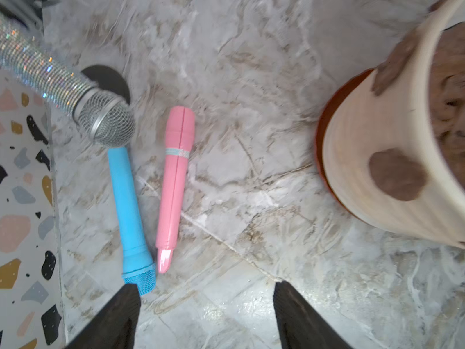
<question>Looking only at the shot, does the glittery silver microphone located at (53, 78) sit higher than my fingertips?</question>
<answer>Yes.</answer>
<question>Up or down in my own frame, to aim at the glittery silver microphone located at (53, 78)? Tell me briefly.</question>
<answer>Camera frame says up.</answer>
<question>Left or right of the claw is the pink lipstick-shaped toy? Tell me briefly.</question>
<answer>Left for the pink lipstick-shaped toy.</answer>
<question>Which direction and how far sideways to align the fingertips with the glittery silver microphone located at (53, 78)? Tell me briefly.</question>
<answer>I'd say 13.5 centimeters to the left.</answer>
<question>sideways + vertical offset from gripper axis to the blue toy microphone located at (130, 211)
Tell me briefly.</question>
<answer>Shift 11.8 centimeters to the left and 8.5 centimeters down.</answer>
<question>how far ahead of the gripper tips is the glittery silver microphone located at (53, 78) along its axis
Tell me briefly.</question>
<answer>The glittery silver microphone located at (53, 78): 12.8 centimeters.</answer>
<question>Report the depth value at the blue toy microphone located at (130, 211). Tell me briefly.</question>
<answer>Approximately 29.8 centimeters.</answer>
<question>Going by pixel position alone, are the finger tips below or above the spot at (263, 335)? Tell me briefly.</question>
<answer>The finger tips appear above the spot at (263, 335) in the image.</answer>
